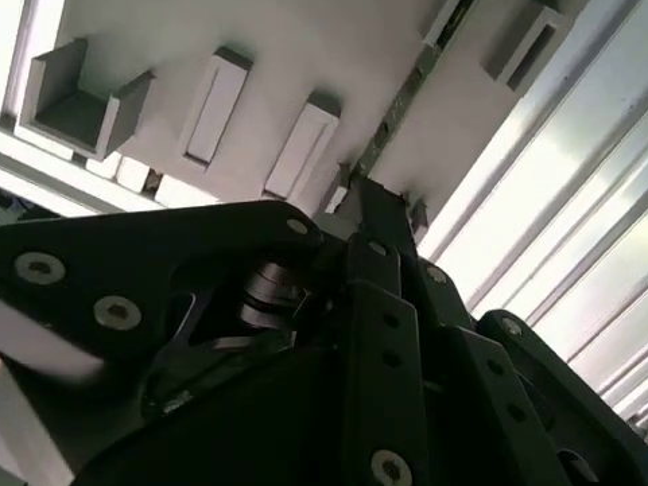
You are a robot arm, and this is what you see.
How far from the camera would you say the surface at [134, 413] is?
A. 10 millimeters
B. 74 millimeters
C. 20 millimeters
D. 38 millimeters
B. 74 millimeters
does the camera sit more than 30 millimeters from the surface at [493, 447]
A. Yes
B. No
A. Yes
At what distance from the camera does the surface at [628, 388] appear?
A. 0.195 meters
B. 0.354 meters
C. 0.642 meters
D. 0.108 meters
B. 0.354 meters
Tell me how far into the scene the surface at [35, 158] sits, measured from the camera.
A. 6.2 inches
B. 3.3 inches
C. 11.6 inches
C. 11.6 inches
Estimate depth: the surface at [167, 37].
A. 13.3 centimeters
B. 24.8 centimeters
B. 24.8 centimeters
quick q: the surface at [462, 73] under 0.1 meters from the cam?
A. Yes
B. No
B. No
